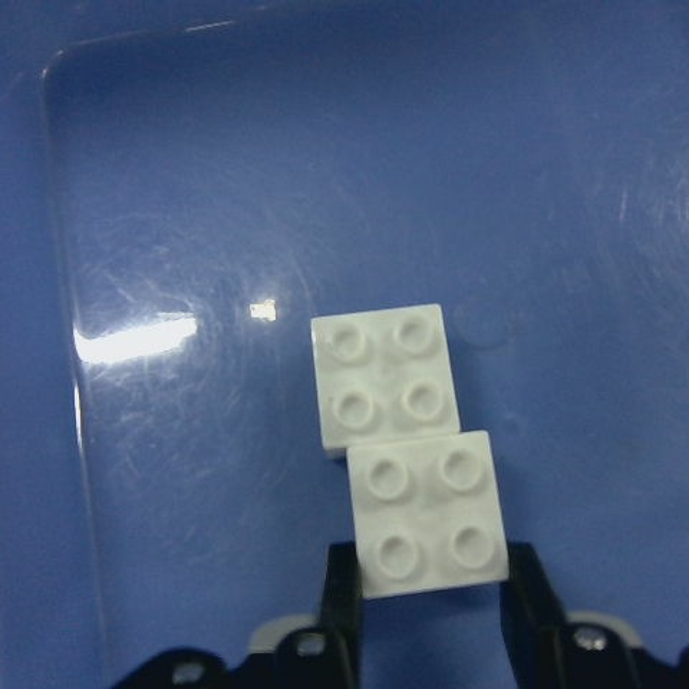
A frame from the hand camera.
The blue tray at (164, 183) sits nineteen centimetres from the camera.
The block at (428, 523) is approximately three centimetres in width.
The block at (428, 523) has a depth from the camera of fourteen centimetres.
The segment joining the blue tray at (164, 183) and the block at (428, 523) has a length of twelve centimetres.
